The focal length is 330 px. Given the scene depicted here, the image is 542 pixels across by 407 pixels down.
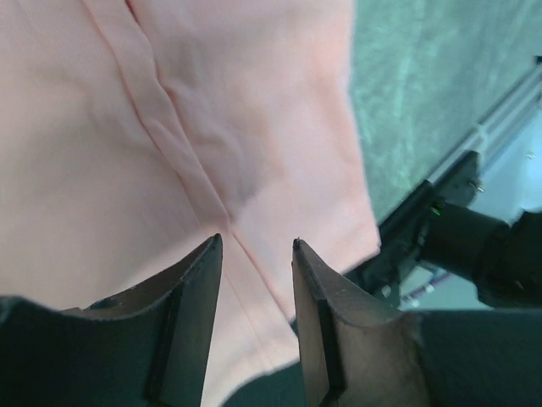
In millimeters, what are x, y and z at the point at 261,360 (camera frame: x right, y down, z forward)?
(-6, 108, 231)

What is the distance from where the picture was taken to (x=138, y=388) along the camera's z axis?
0.06 m

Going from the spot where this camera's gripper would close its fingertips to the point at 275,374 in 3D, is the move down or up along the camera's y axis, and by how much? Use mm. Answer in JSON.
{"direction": "down", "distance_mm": 114}

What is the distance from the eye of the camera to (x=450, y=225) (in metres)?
0.30

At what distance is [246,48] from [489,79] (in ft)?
0.97

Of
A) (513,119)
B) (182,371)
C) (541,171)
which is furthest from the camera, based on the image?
(541,171)

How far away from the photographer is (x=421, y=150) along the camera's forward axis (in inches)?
11.53

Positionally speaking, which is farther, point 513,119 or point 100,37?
point 513,119

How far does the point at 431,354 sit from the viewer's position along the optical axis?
0.03 meters

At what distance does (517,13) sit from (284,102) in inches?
12.10

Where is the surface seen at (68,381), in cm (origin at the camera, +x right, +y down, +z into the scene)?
(-2.7, 2.3, 4.3)

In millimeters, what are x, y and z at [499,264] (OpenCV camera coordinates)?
(182, 46, 260)

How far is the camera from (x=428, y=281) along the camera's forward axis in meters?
0.40

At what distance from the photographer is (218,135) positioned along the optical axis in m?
0.16

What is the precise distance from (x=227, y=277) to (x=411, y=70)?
0.655ft

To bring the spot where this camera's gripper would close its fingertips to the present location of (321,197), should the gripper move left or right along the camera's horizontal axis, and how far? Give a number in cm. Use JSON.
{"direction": "right", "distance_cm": 4.1}

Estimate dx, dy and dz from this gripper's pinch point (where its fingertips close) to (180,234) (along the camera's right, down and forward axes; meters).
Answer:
(-0.039, -0.003, 0.018)

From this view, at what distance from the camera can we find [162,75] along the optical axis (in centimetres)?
13.7

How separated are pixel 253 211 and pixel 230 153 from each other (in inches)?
1.54

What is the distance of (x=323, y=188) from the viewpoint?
22.5 centimetres

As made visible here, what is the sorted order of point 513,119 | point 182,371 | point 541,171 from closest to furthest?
point 182,371
point 513,119
point 541,171

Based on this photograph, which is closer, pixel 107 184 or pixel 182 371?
pixel 182 371

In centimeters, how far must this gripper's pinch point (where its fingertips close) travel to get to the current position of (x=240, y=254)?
5.0

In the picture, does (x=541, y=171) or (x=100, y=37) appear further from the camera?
(x=541, y=171)

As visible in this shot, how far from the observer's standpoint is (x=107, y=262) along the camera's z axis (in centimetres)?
14.9

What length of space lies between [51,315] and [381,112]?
240 mm

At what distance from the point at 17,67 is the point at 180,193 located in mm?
77
